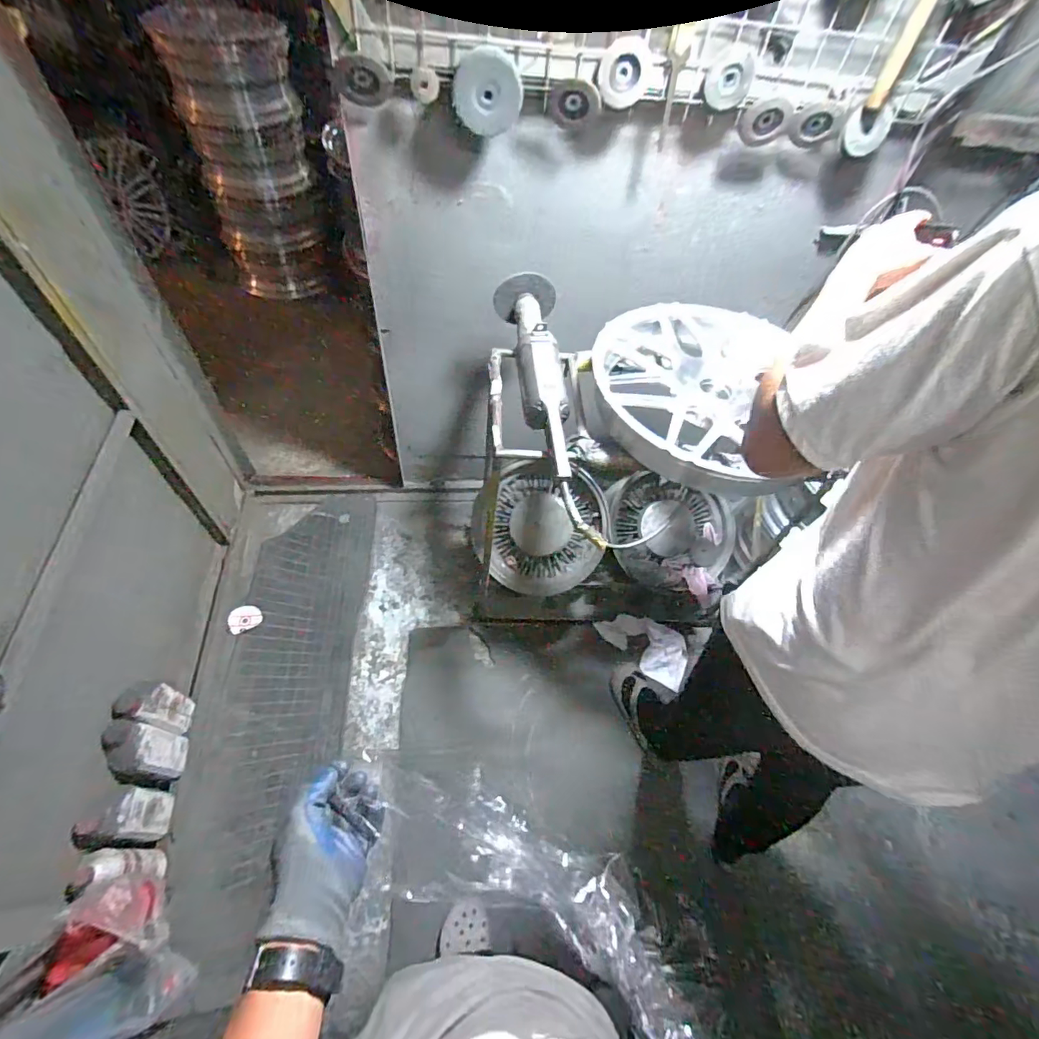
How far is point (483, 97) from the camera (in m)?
0.841
